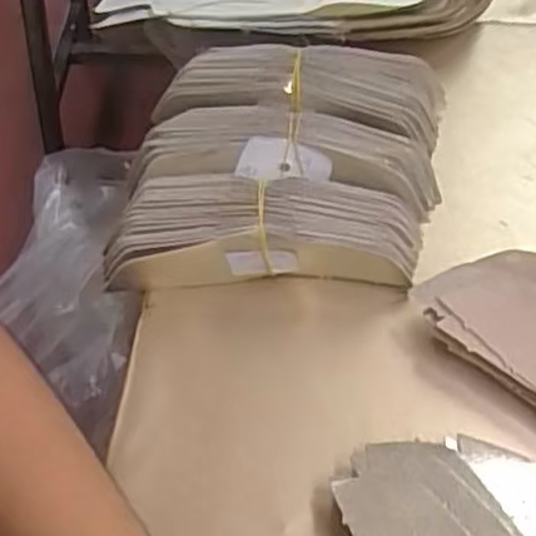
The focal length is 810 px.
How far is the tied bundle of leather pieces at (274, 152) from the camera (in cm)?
48.7
